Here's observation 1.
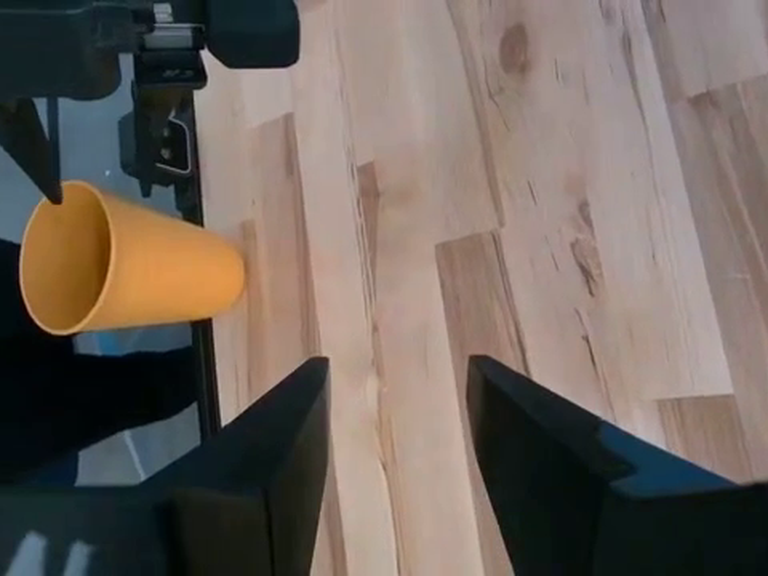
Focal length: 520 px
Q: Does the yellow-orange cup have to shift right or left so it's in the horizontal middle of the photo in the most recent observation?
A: right
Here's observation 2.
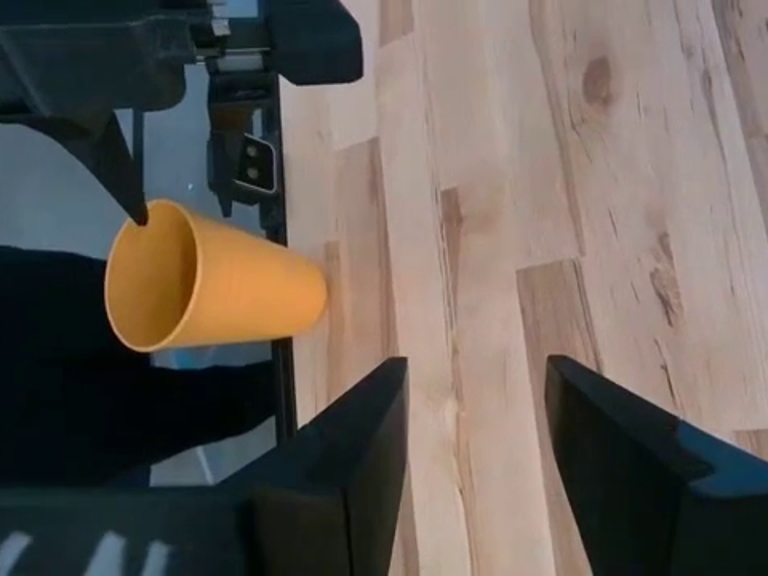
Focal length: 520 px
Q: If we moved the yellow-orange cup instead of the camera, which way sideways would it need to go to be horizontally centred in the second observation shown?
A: right
